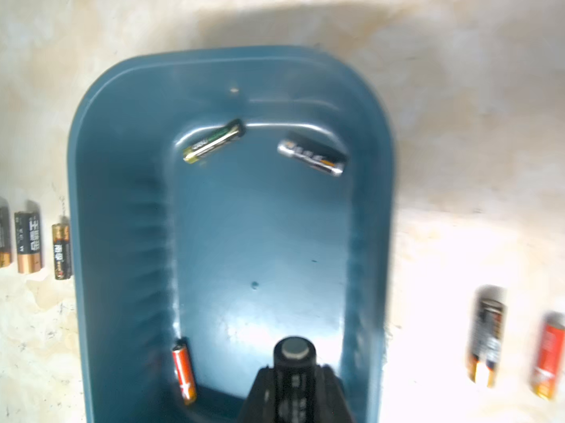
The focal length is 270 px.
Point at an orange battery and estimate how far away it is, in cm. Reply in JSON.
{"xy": [181, 356], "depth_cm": 19.9}
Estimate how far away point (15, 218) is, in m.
0.227
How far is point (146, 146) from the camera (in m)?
0.171
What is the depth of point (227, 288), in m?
0.196
